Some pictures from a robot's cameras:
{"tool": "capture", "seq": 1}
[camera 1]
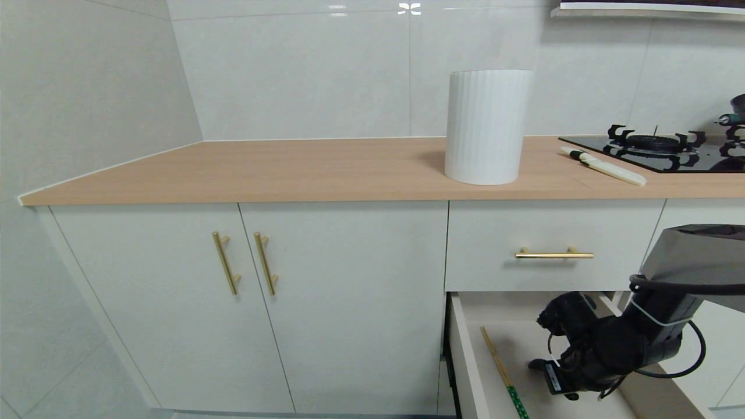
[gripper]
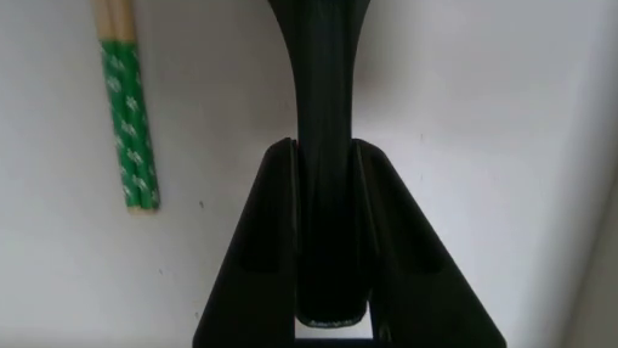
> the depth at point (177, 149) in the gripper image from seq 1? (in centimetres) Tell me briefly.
Roughly 20.1 centimeters.
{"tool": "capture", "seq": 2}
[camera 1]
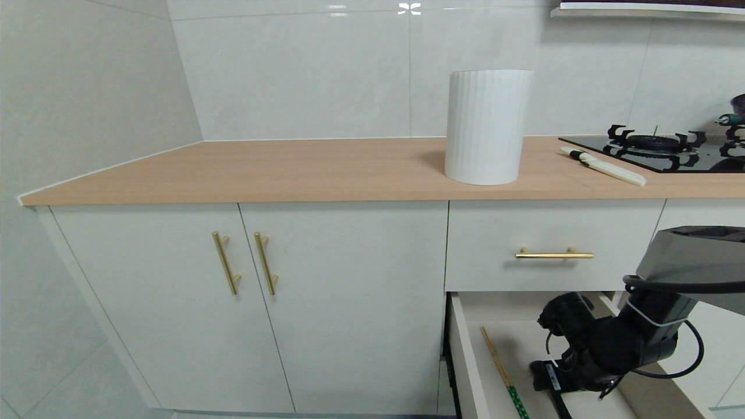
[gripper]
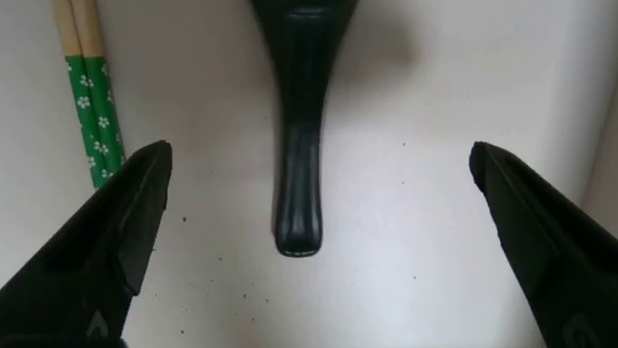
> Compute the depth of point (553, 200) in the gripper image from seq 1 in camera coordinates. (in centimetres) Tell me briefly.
Looks like 22.8 centimeters.
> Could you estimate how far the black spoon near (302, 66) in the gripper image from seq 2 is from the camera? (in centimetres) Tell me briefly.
Close to 17.4 centimeters.
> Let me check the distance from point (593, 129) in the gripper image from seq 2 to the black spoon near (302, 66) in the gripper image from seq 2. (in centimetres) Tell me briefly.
roughly 16.1 centimeters
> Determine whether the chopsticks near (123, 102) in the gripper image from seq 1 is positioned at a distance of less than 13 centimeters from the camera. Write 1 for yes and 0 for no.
0
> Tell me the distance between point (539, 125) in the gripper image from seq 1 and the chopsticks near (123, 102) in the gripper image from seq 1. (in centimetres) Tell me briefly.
About 21.3 centimeters, straight-line.
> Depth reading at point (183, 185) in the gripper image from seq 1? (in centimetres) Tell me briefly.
Point (183, 185) in the gripper image from seq 1 sits about 21.0 centimeters away.
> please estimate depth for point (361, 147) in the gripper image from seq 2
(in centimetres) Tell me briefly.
20.6 centimeters, roughly.
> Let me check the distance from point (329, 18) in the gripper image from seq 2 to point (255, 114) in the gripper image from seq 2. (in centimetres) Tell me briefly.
~5.9 centimeters
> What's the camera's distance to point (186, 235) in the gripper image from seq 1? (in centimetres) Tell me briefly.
22.3 centimeters.
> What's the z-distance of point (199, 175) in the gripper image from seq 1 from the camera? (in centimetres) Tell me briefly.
About 20.8 centimeters.
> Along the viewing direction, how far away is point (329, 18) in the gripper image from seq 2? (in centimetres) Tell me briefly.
The depth is 16.6 centimeters.
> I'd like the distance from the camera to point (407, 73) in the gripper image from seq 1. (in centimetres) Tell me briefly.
Estimated at 19.4 centimeters.
